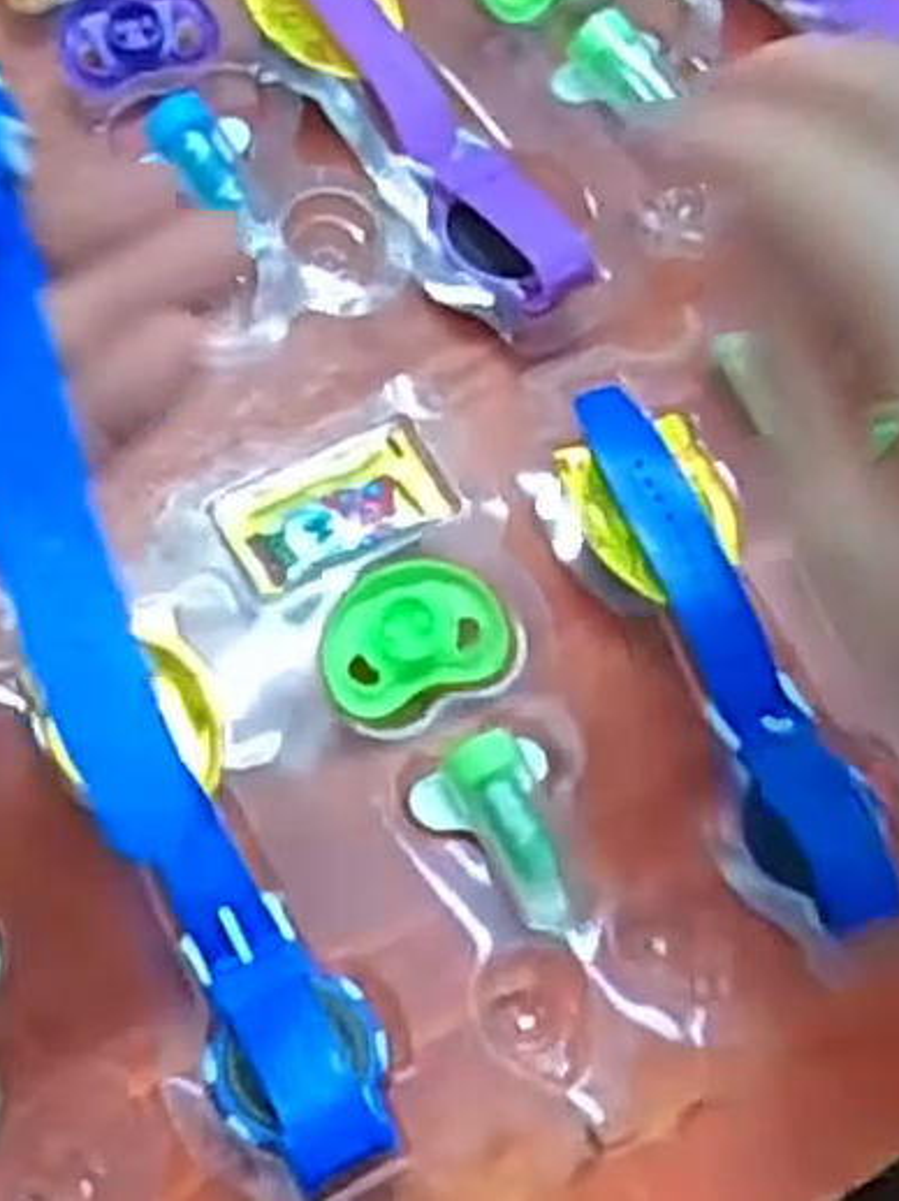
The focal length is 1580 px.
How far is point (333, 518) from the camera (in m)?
0.397
